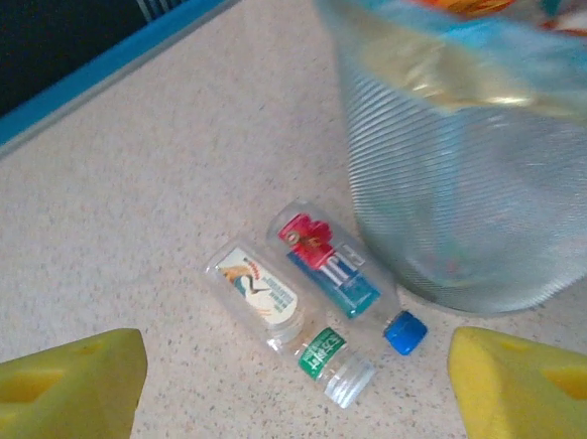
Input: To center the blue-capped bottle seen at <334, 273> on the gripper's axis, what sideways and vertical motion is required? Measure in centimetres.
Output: 3.4cm to the right, 12.6cm down
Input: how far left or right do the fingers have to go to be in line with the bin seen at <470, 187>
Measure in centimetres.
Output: 8.6cm to the right
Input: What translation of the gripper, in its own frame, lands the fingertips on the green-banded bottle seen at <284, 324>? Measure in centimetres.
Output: 0.6cm to the left, 15.0cm down, 16.5cm forward
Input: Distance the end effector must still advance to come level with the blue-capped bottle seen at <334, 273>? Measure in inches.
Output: 7.8in
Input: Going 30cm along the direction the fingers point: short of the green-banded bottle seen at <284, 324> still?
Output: no
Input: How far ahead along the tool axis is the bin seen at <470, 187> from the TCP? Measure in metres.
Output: 0.106m
